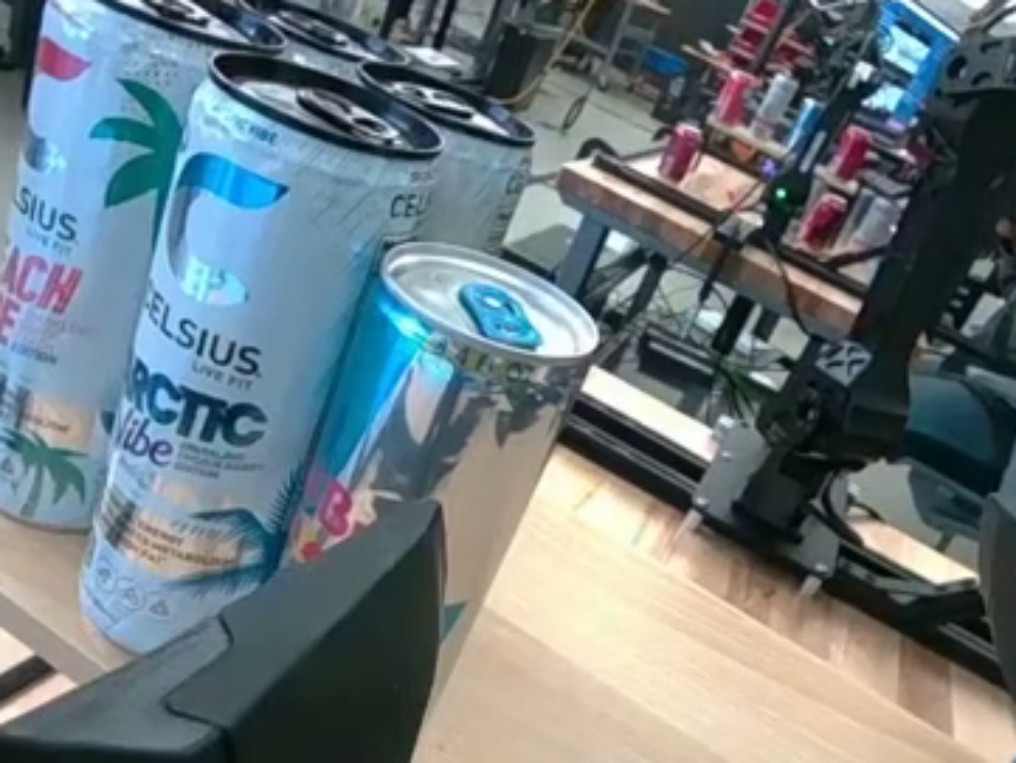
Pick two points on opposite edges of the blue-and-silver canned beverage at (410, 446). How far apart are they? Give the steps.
Real size ~ 5.2 cm
Endpoints: (327, 409), (527, 499)
Apparent size = sqrt((527 - 327)**2 + (499 - 409)**2) = 219 px
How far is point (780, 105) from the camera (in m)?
2.25
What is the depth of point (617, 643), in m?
0.34
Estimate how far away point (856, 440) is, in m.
0.69
